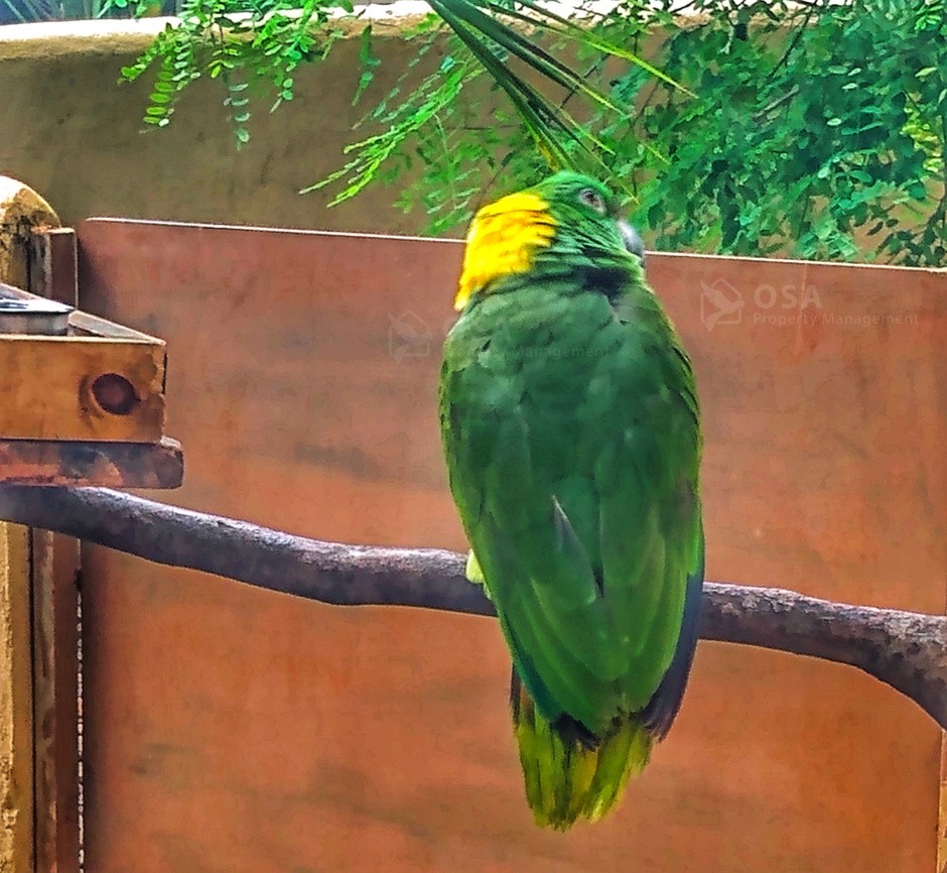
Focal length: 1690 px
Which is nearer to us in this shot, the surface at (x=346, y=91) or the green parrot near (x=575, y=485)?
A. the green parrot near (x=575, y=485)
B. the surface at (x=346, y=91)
A.
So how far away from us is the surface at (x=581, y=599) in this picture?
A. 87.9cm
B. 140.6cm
A.
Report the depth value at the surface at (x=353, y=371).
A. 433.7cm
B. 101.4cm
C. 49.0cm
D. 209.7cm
B.
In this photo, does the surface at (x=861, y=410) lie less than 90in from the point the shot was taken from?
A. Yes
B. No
A.
